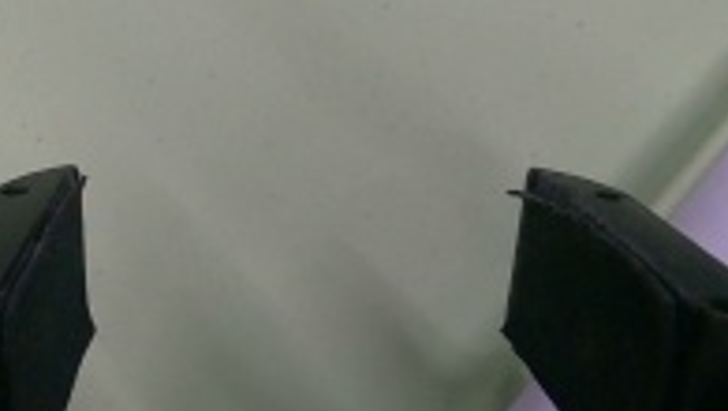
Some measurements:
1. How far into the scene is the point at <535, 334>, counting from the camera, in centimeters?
10 cm
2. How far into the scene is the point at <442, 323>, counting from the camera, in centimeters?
14 cm
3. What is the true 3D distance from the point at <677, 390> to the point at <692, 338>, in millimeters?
5 mm
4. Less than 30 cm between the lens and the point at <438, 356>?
yes
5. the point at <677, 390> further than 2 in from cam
yes
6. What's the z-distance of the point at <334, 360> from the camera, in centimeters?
13 cm
